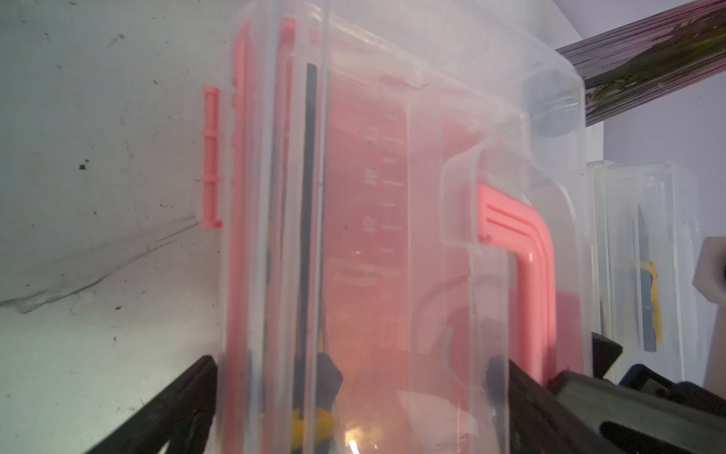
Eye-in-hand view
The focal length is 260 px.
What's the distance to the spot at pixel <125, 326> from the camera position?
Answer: 5.1 inches.
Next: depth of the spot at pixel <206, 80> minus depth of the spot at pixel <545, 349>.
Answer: 1.6 inches.
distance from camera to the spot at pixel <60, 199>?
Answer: 4.6 inches.
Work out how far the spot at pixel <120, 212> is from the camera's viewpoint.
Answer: 5.1 inches.
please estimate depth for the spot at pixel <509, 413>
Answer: 3.4 inches.
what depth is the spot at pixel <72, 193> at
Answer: 4.7 inches.
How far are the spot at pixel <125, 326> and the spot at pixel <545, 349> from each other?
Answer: 7.7 inches.
